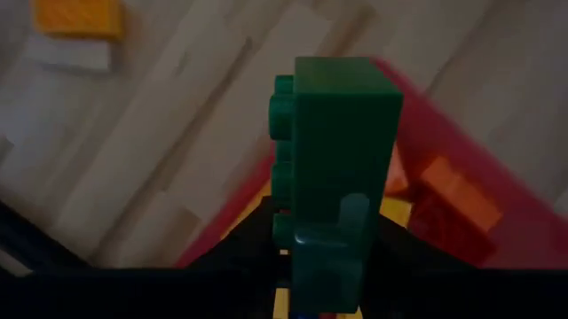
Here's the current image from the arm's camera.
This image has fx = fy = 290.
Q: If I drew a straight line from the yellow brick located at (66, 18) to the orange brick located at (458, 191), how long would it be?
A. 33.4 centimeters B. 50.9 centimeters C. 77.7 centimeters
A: A
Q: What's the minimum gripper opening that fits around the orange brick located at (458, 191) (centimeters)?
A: 2.1 centimeters.
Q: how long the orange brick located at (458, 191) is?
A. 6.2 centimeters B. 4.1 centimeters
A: A
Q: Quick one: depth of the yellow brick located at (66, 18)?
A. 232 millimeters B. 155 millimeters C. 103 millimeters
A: A
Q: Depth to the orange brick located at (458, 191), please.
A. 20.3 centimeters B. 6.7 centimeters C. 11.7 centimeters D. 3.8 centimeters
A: A
